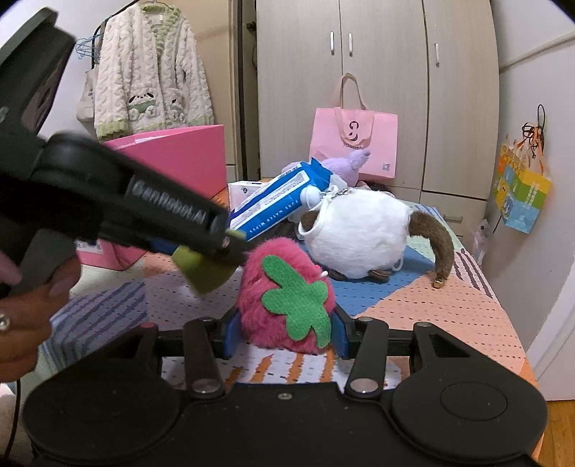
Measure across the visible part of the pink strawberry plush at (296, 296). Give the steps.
Real size ≈ 4.8 cm
Endpoints: (240, 286), (335, 303)
Size in the image = sqrt((335 - 240)^2 + (303 - 286)^2) = 97 px
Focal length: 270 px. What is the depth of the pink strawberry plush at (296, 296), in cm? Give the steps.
Depth = focal length * real size / size in the image = 270 * 4.8 / 97 = 13.4 cm
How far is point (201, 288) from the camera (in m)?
0.161
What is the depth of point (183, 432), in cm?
4.1
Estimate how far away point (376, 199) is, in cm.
18.5
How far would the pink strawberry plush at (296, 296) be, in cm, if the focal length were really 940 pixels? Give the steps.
Depth = focal length * real size / size in the image = 940 * 4.8 / 97 = 46.5 cm
